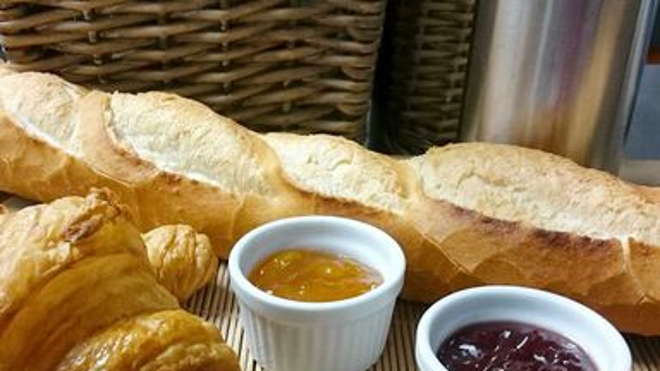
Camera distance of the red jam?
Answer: Around 38 centimetres.
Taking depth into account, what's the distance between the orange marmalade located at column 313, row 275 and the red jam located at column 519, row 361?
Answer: Looks like 8 centimetres.
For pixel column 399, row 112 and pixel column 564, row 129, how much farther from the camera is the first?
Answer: 8 centimetres.
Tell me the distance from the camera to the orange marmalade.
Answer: Close to 42 centimetres.
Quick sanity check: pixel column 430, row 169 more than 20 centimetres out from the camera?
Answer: Yes.
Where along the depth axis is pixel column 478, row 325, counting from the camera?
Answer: Maybe 40 centimetres.
